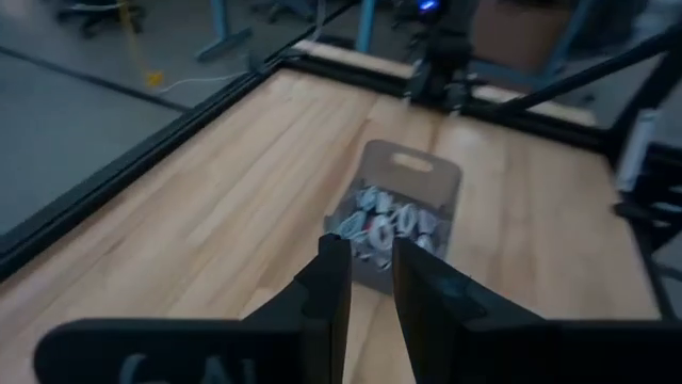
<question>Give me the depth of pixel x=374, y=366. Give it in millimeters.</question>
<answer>358 mm</answer>
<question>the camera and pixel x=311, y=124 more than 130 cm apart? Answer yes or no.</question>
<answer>No</answer>
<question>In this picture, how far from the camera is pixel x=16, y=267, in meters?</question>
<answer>0.390 m</answer>
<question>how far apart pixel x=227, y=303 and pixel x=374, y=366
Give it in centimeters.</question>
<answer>17.6 cm</answer>
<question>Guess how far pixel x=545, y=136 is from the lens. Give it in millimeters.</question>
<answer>744 mm</answer>
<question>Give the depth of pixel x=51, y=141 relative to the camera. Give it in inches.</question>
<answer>75.8 in</answer>
